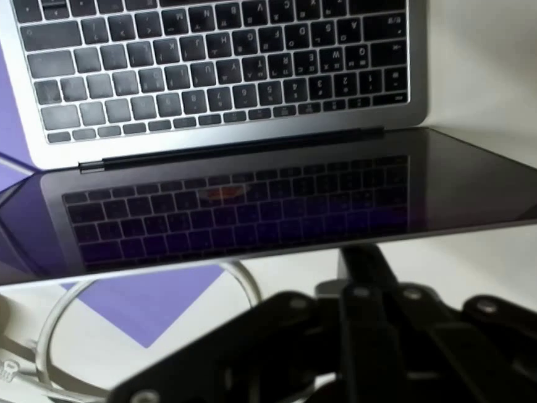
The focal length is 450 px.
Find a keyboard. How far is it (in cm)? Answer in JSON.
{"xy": [147, 66], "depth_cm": 32.9}
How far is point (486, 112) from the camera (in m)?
0.364
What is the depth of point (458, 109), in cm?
36.2
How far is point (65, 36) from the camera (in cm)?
32.1
